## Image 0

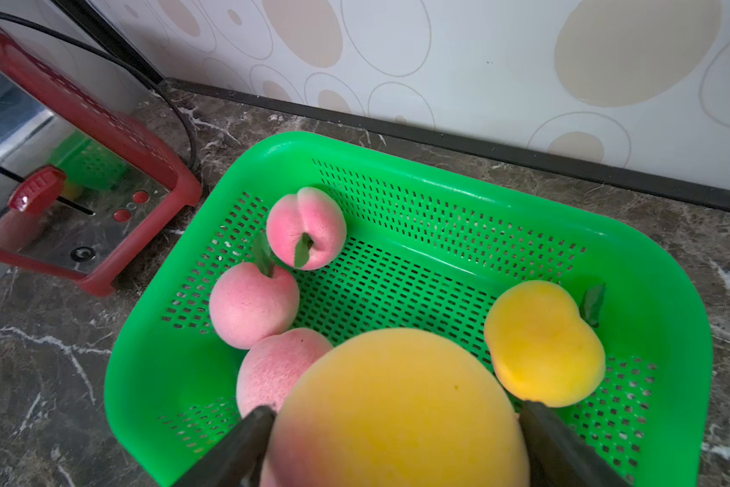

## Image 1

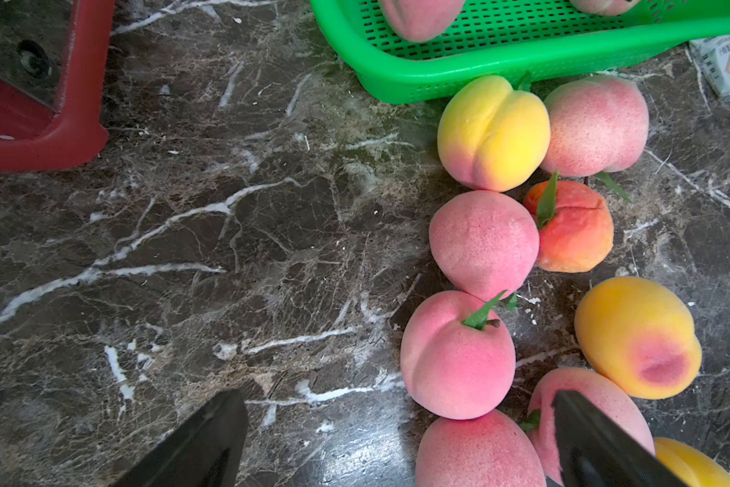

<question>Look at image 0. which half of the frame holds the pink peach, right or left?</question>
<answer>Left</answer>
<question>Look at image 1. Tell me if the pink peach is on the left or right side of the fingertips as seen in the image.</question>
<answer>Right</answer>
